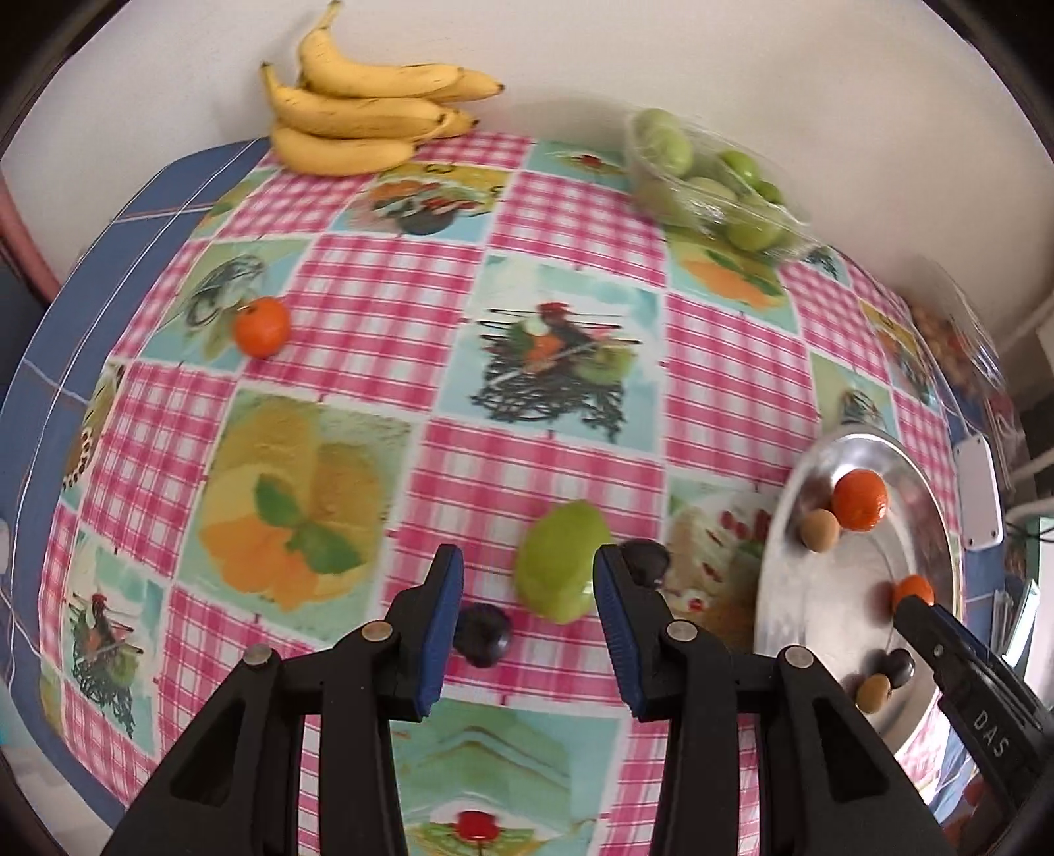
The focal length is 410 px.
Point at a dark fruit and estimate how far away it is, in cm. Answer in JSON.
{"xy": [485, 628], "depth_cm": 14.8}
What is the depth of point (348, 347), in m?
0.209
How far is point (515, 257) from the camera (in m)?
0.242
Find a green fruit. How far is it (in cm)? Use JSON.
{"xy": [554, 557], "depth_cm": 14.8}
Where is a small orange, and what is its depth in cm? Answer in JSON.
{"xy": [261, 325], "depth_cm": 18.0}
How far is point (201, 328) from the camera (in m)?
0.203
